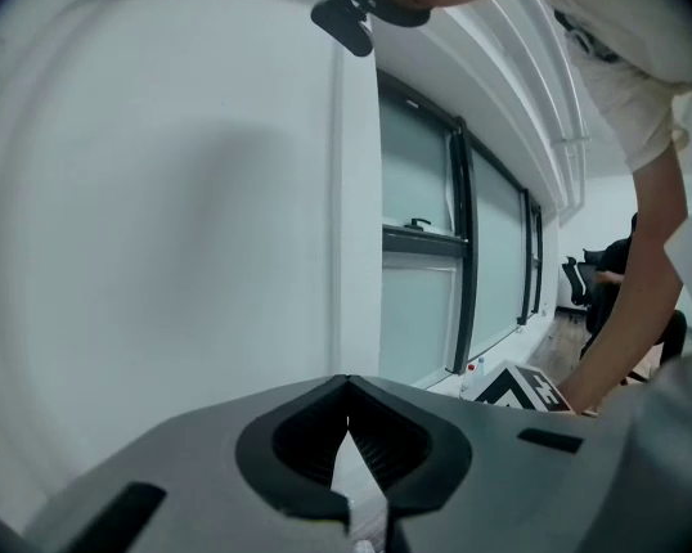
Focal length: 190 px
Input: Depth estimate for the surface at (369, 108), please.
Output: approx. 13.5 inches
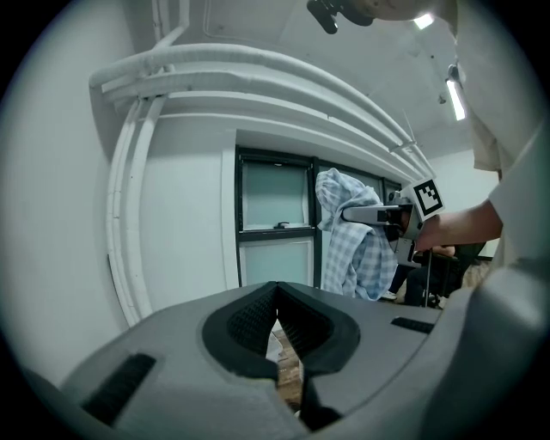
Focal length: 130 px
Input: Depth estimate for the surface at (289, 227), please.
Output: approx. 54.3 inches
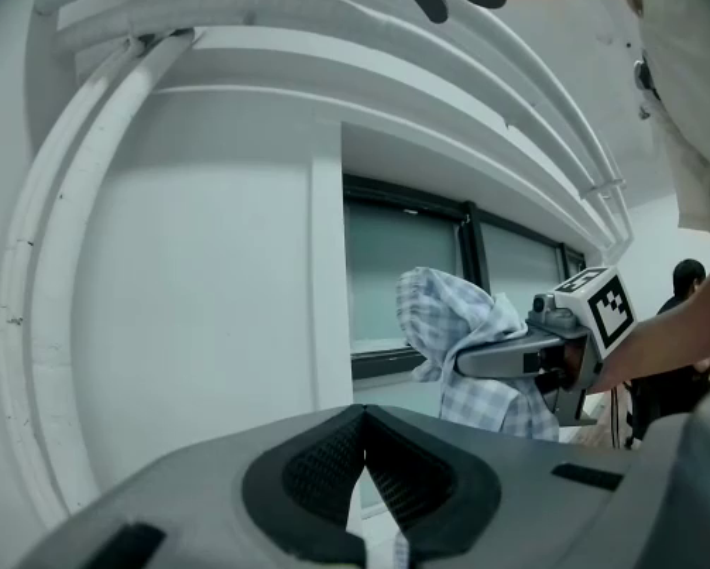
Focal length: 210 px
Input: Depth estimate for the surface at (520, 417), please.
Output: approx. 5.8 inches
